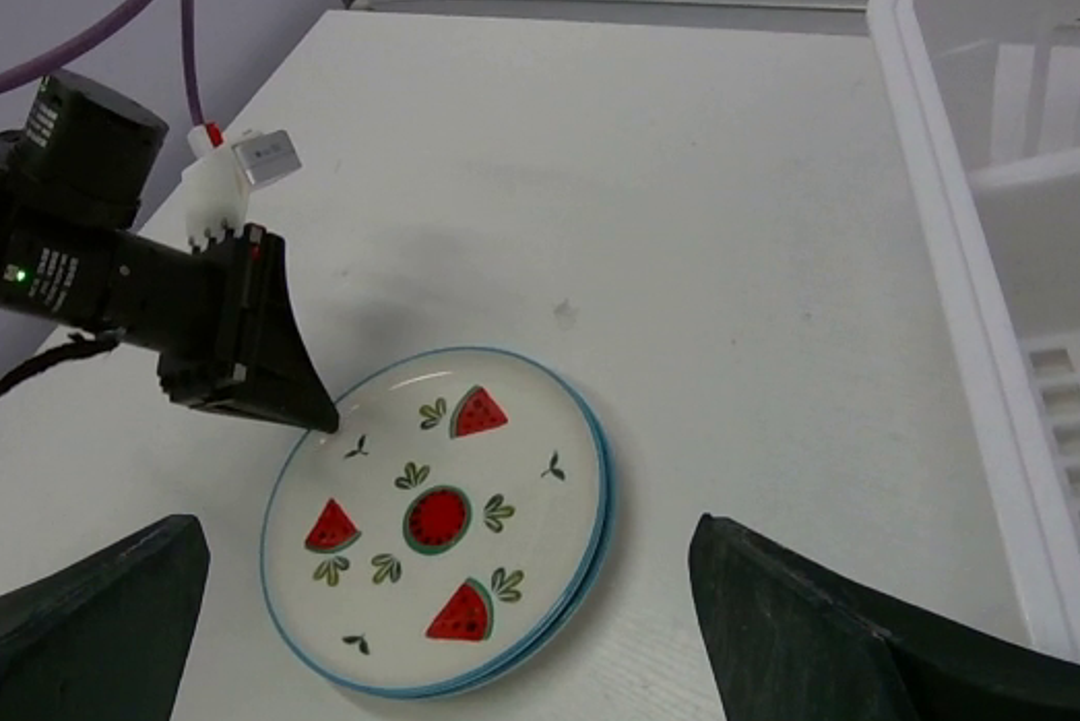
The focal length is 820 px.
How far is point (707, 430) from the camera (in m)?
0.419
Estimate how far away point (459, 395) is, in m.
0.498
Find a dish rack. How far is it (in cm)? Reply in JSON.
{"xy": [990, 27], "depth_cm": 33.5}
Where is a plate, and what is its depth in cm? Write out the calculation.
Pixel: (434, 529)
Endpoints: (300, 658), (569, 389)
Size in the image = √((569 − 300)² + (658 − 389)²) = 380 px
Real size ≈ 21.0 cm
Distance = focal length × real size / size in the image = 820 × 21.0 / 380 = 45.3 cm
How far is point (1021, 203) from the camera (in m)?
0.310
